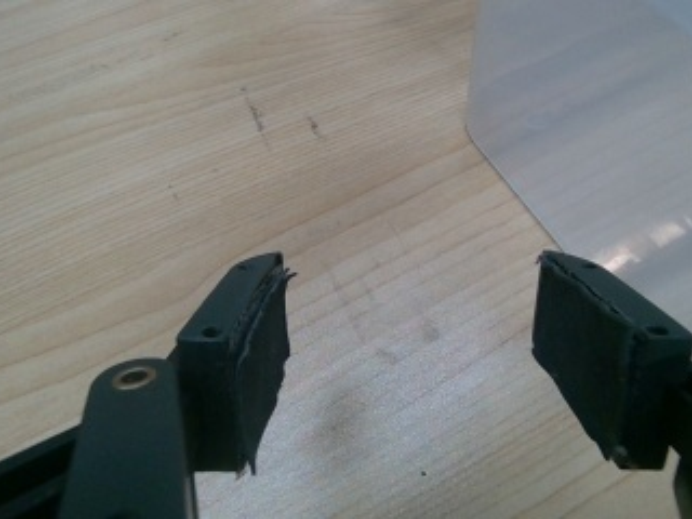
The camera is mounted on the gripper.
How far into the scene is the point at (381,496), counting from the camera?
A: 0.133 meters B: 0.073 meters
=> A
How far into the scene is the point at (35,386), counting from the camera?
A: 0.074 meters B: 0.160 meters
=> B
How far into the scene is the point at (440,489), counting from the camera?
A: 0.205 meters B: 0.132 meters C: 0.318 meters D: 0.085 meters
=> B
